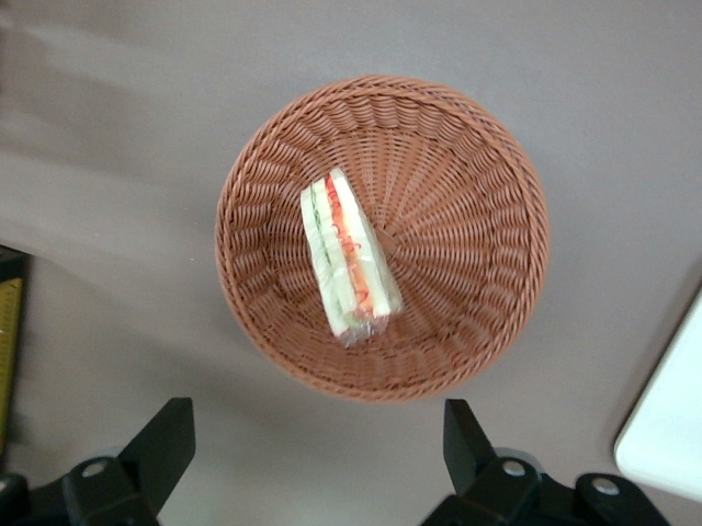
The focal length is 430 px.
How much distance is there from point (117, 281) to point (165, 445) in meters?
0.386

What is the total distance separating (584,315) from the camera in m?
0.429

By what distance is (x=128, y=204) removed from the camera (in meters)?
0.433

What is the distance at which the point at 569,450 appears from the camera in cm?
46.8

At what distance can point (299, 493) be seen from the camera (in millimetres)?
507

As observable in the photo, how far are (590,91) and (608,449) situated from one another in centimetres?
37.5

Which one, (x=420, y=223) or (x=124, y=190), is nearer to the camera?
(x=420, y=223)

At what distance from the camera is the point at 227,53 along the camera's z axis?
39.1 cm

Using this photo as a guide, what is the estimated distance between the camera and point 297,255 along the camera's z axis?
1.391ft

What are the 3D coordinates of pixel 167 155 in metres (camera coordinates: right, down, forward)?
(-0.184, -0.112, 0.418)

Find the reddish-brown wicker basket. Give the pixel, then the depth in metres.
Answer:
(472, 219), 0.399 metres

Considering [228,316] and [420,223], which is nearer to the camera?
[420,223]

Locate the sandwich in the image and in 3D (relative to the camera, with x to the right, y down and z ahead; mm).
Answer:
(349, 264), at (-4, -3, 328)

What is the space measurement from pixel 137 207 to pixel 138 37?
15.9 cm

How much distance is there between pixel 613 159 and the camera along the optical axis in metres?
0.391

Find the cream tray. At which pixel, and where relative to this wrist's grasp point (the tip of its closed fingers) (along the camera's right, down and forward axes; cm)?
(669, 439), offset (35.2, 13.2, 29.2)

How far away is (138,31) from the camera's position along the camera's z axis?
0.391m

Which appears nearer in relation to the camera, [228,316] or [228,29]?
[228,29]

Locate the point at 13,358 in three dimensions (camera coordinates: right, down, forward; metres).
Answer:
(-0.391, 0.104, 0.486)

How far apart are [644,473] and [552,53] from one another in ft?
1.473
